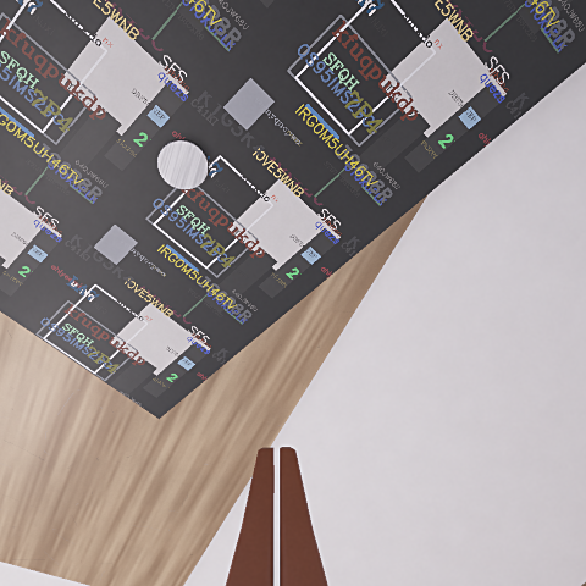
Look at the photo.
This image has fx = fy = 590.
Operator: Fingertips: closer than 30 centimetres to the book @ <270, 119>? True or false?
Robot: true
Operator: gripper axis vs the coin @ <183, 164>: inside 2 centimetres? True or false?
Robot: false
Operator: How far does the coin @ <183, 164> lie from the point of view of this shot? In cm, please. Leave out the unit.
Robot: 20.7
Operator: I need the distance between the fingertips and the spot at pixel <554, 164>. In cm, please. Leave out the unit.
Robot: 16.9
